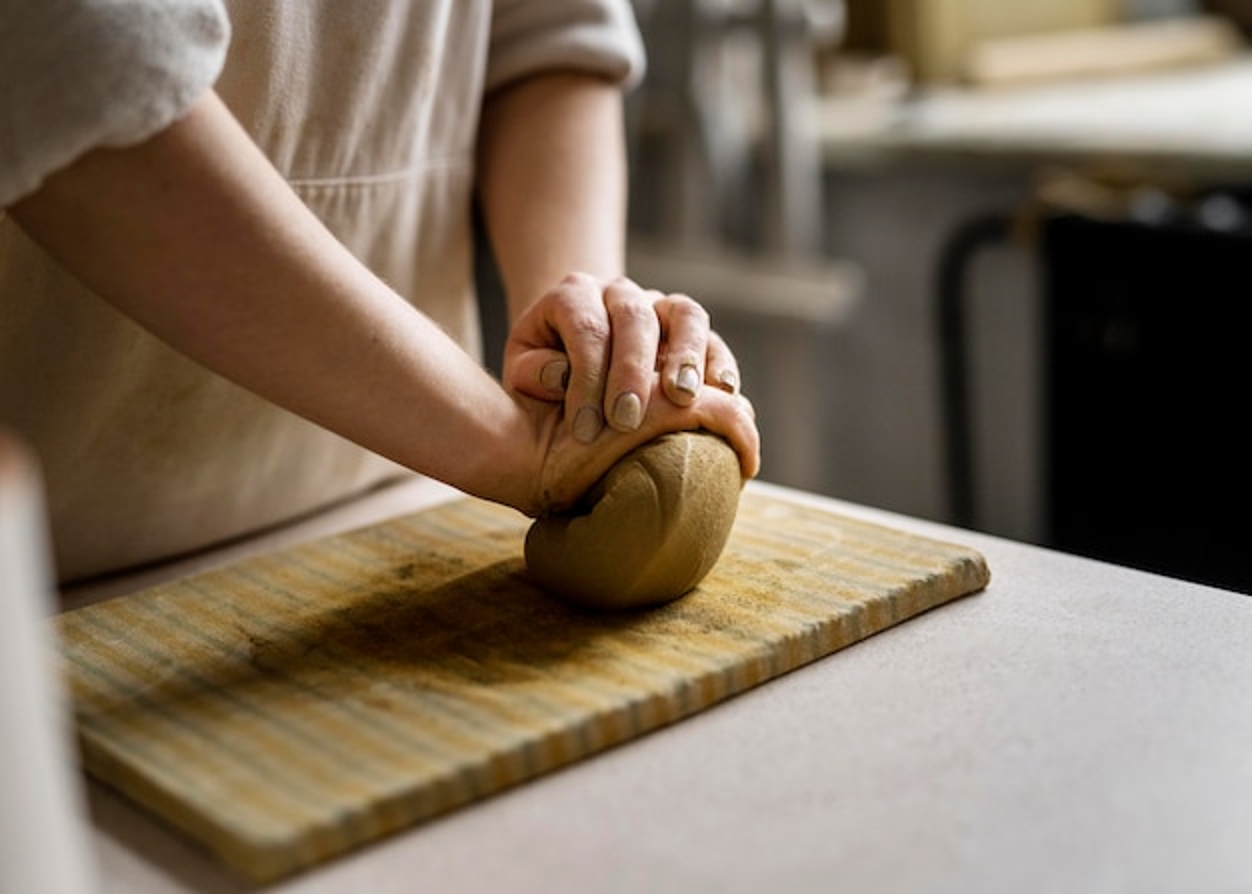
How far does the ball of clay lie from the point of view of this shot?
A) 207.6 centimetres
B) 43.3 centimetres
C) 94.8 centimetres
C
